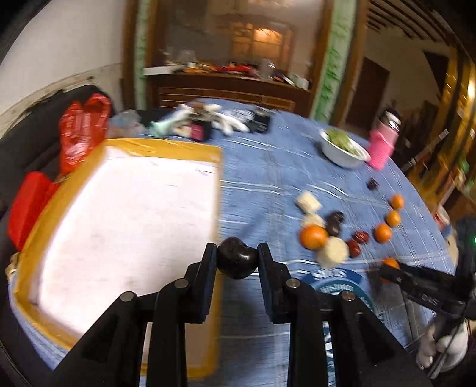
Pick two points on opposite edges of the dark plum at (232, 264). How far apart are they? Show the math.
True span ~ 2.6 cm
Edge pixels: (226, 276), (245, 243)
Span in pixels = sqrt((245 - 226)**2 + (276 - 243)**2) = 38 px
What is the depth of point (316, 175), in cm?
35.4
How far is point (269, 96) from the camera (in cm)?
106.9
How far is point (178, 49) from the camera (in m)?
1.026
